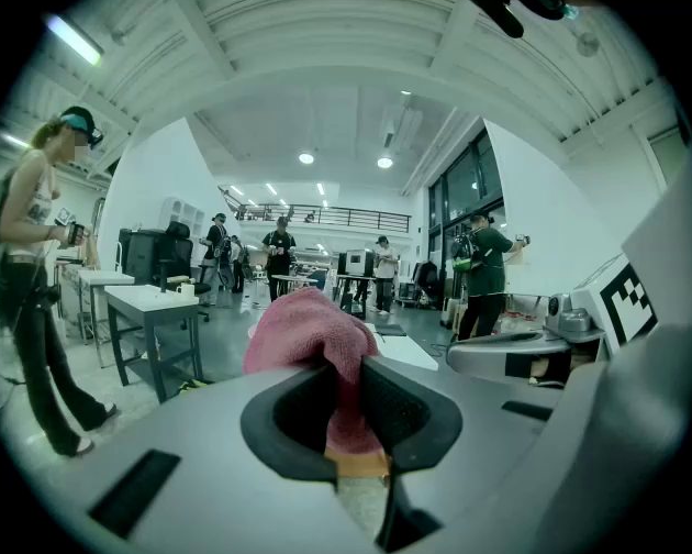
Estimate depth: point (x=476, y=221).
Maybe 162.6 centimetres.
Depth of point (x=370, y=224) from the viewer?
Estimated at 612.3 centimetres.
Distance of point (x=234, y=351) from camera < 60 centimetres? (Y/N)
N
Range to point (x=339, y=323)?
Depth: 9.6 centimetres.
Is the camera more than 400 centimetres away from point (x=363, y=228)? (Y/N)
Y
